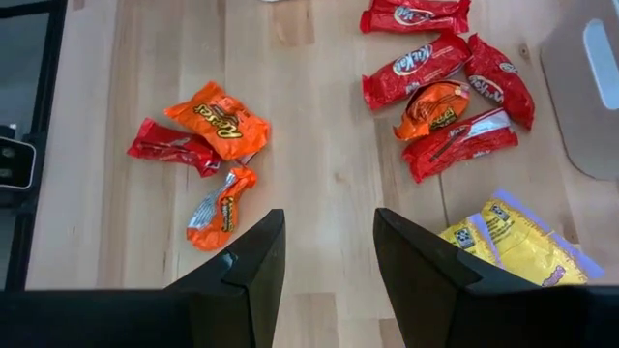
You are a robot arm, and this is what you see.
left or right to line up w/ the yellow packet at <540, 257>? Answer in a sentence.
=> In this image, the yellow packet at <540, 257> sits on the gripper's right.
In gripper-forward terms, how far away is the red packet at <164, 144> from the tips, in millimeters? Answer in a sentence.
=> Only counting the approach direction, the red packet at <164, 144> is forward of the fingertip plane by 163 mm.
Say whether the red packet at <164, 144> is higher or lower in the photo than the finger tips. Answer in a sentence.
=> The red packet at <164, 144> is higher in the photo.
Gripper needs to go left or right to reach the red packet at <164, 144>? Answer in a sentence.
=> The red packet at <164, 144> lies to the gripper's left.
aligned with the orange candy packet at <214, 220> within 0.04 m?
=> No.
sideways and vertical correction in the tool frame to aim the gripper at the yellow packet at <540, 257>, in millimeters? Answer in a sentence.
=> The in-plane displacement from the gripper axis to the yellow packet at <540, 257> amounts to 142 mm to the right and 69 mm down.
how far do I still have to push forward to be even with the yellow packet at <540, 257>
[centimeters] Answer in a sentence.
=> To be level with the yellow packet at <540, 257>, the gripper must still advance 7.7 cm.
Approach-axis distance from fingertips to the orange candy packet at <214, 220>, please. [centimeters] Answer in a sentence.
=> Depth-wise, along the approach, the orange candy packet at <214, 220> lies in front of the fingers by 12.4 cm.
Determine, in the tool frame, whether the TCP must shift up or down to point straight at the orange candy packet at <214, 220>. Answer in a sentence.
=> In the gripper frame, the vertical direction toward the orange candy packet at <214, 220> is down.
